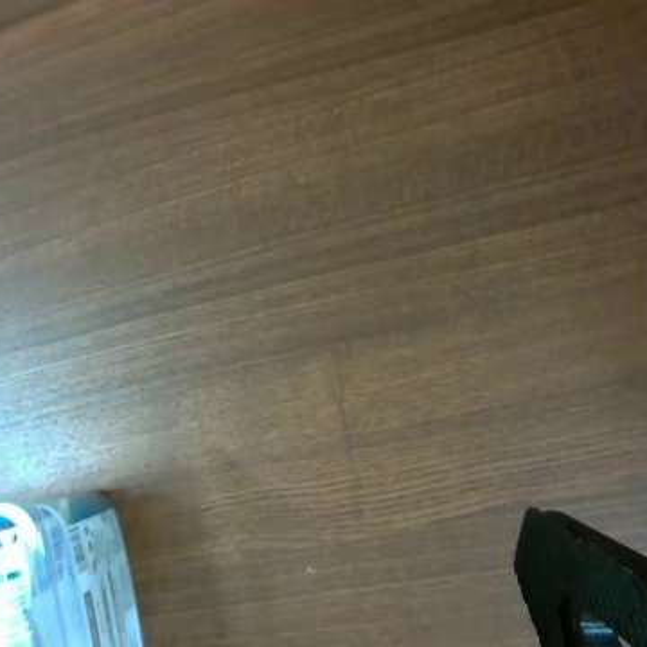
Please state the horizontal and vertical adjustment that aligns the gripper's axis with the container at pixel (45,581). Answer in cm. 9.8 centimeters to the left and 15.2 centimeters down
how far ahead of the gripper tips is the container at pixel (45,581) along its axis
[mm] Approximately 123 millimeters
